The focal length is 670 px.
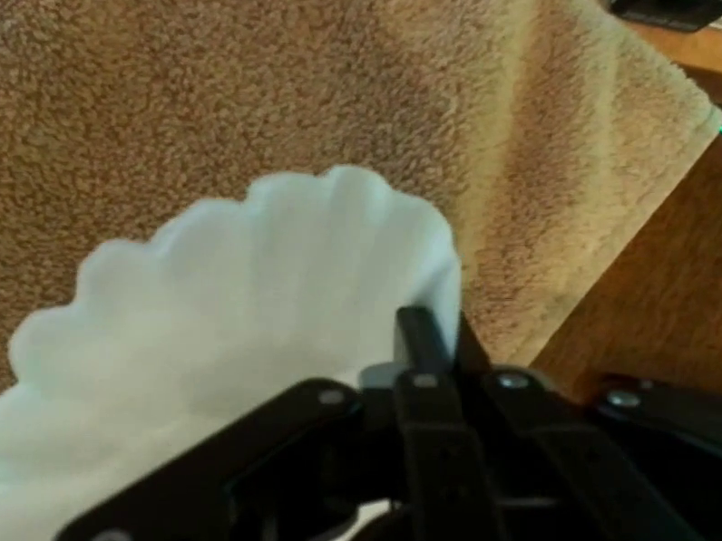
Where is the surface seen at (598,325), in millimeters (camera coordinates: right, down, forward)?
(76, 18, 223)

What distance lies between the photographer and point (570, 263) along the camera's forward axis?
21.6cm

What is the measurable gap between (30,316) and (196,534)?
0.326ft

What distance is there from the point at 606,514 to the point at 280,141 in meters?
0.141

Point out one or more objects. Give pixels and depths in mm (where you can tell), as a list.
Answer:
- tan cloth [156, 90]: 191 mm
- white paper plate [230, 315]

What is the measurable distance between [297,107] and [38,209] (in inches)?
3.15

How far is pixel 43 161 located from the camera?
0.594 feet

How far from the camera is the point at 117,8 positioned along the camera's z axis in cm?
18.9

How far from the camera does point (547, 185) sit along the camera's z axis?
213 mm

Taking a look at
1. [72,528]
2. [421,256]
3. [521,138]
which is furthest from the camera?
[521,138]

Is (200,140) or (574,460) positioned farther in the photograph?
(200,140)

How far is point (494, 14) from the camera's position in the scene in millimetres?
212

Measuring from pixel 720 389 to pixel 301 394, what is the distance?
0.566ft

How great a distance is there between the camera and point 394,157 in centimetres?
20.3

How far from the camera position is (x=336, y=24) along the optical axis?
0.203 meters

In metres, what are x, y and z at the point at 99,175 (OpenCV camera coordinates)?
(-0.075, -0.027, 0.185)

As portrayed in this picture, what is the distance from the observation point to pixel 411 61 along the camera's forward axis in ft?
0.674

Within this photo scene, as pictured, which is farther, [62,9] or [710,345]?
[710,345]
